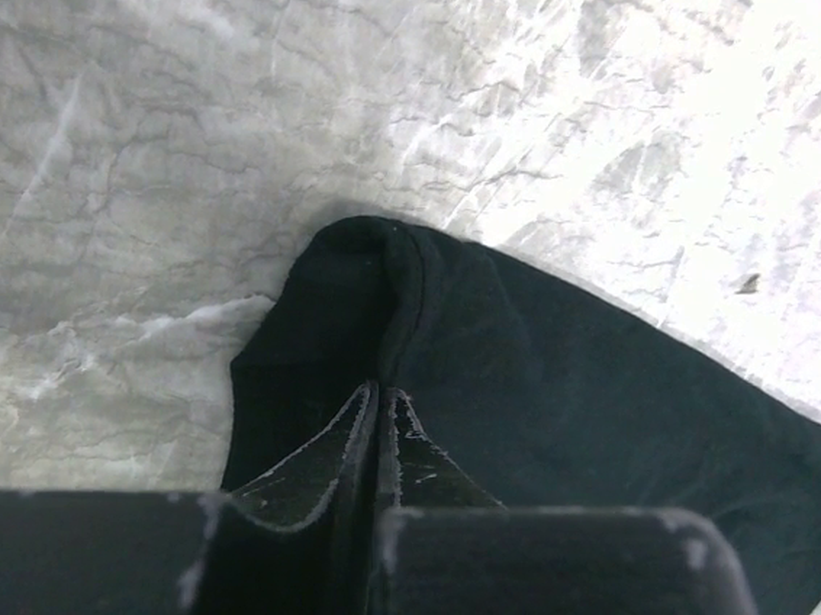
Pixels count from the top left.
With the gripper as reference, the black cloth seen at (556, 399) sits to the right.
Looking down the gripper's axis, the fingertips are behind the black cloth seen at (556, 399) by 4 centimeters.
